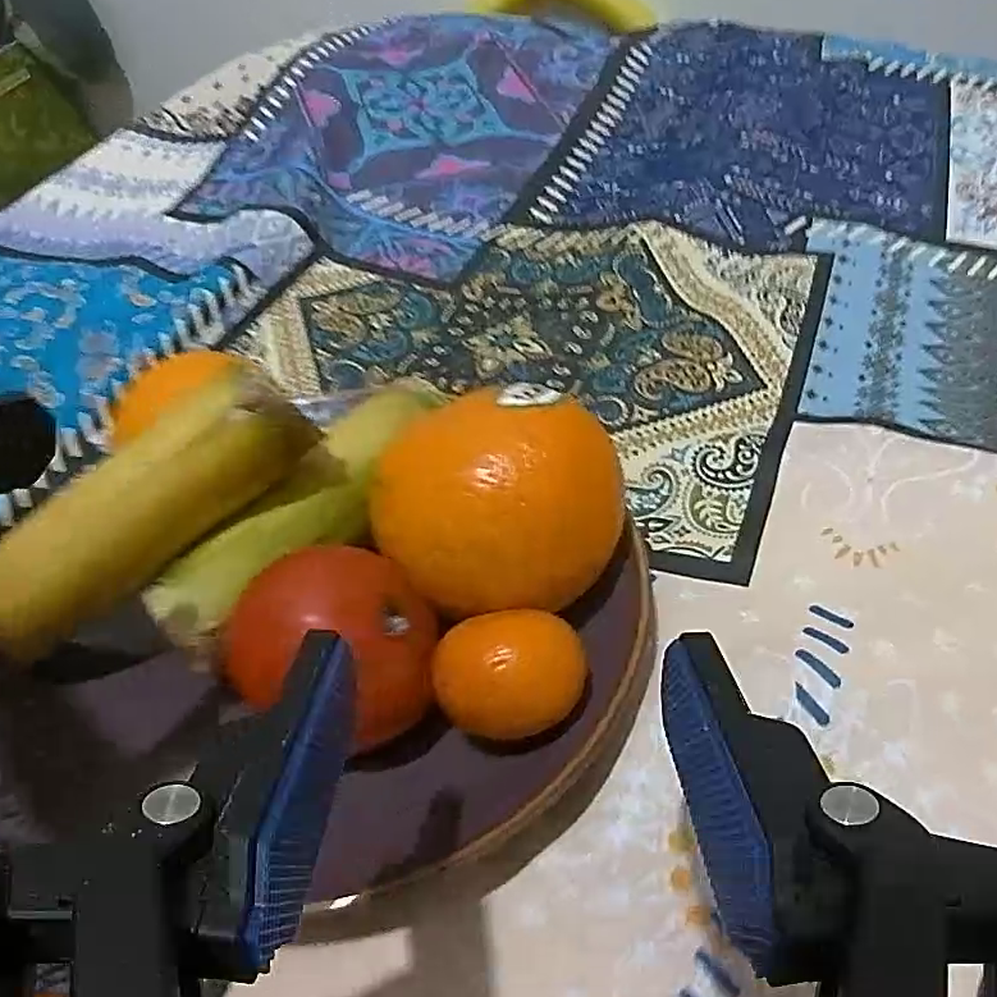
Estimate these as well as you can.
[request] If the red tomato at (x=305, y=593) and the small mandarin at (x=508, y=673) were packed in a box in reverse order from how the photo shows them, which side would the small mandarin at (x=508, y=673) be on, left or right?
[reply] Left.
[request] Looking through the camera, which side of the small mandarin at (x=508, y=673) does the red tomato at (x=305, y=593) sit on, left or right?
[reply] Left.
